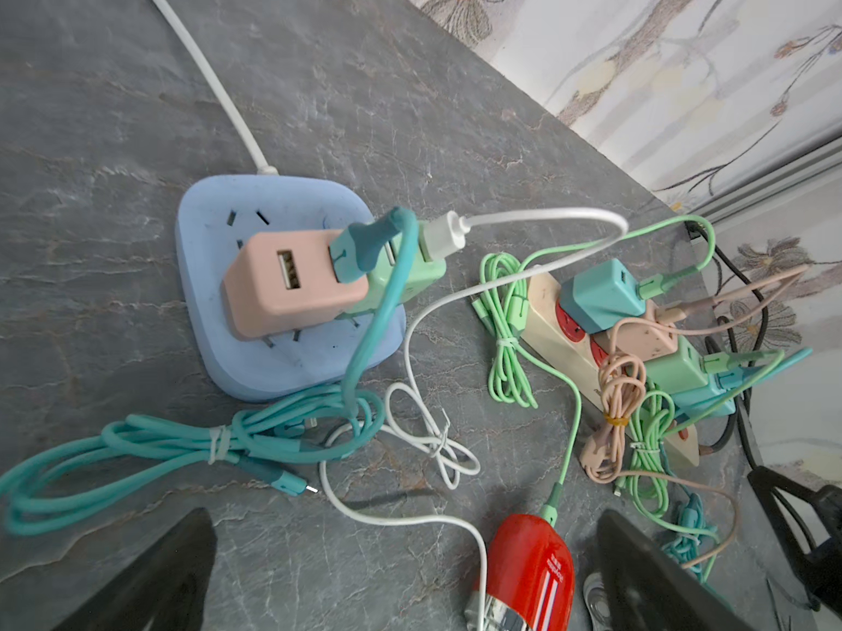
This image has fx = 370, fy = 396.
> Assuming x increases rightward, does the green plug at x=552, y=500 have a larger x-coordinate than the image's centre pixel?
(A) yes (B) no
(A)
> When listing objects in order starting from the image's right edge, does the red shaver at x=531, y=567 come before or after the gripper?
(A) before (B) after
(A)
